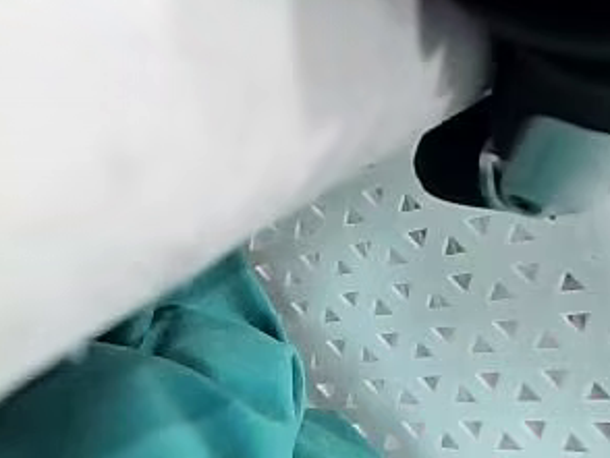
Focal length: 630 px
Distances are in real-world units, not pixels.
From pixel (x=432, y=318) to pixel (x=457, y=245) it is two centimetres.
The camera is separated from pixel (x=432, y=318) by eighteen centimetres.
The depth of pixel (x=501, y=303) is seventeen centimetres.
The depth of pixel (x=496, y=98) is eight centimetres.
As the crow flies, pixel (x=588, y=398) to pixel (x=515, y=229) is five centimetres.
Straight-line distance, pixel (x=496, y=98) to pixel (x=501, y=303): ten centimetres.
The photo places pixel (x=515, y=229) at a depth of sixteen centimetres.
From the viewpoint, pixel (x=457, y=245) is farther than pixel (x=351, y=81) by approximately eleven centimetres.
